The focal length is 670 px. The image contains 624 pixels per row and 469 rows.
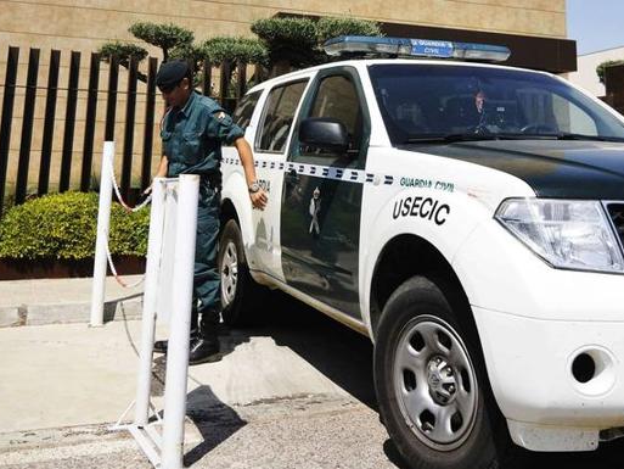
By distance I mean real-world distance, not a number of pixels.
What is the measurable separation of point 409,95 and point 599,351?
6.35 ft

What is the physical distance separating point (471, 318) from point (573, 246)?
1.54ft

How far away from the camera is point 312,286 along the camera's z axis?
3942 millimetres

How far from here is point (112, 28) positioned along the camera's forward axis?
14.6 meters

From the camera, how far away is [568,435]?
2.34 meters

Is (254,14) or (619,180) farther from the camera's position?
(254,14)

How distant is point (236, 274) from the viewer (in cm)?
538

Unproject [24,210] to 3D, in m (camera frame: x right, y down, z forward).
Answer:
(-3.01, -0.25, 7.11)

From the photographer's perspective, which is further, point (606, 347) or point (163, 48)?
point (163, 48)

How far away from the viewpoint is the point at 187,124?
4530 mm

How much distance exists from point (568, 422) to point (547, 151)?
1223 millimetres

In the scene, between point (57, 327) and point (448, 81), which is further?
point (57, 327)

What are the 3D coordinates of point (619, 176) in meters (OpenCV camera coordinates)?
(1.14, -0.22, 2.48)

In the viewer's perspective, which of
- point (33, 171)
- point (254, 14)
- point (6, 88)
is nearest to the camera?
point (6, 88)

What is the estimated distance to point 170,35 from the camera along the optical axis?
11.6m

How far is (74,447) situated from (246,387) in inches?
48.1

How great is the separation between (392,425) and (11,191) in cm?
666

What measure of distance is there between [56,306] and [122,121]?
8.32m

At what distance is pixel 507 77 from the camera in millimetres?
4095

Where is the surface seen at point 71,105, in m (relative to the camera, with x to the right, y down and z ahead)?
(-2.90, -1.55, 8.15)

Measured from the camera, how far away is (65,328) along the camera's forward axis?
5.66m

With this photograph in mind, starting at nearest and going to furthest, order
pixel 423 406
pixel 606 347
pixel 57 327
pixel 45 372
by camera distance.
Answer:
pixel 606 347, pixel 423 406, pixel 45 372, pixel 57 327

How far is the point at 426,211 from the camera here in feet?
9.21
